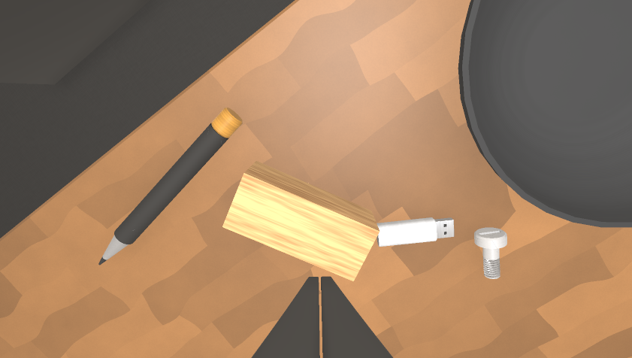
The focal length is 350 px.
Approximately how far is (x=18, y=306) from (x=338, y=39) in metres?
0.30

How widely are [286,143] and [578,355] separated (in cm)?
26.3

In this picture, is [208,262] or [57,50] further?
[57,50]

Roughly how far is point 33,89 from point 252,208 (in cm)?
95.6

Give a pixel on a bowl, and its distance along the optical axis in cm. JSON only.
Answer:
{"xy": [554, 101], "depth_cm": 20.9}

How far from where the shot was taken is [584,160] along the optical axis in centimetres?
21.0

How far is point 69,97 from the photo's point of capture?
0.85m

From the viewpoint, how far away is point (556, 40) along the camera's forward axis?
201 millimetres

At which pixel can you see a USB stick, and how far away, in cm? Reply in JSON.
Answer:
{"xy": [414, 231], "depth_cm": 22.4}

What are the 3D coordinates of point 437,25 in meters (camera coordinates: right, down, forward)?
(0.071, -0.090, 0.204)

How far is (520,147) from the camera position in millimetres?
207

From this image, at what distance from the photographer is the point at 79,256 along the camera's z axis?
0.804 ft

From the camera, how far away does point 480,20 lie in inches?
7.21

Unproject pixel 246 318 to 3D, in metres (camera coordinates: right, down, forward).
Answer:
(-0.051, 0.102, 0.254)

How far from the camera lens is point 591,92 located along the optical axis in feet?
0.68

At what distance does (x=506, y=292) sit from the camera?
0.24m

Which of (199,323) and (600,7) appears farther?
(199,323)

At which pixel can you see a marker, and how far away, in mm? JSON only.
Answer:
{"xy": [174, 180], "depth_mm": 216}

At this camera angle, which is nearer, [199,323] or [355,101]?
[355,101]

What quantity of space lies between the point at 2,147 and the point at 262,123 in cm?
101.7

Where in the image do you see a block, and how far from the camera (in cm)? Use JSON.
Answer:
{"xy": [302, 220], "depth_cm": 19.7}

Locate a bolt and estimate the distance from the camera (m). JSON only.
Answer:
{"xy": [491, 249], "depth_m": 0.222}
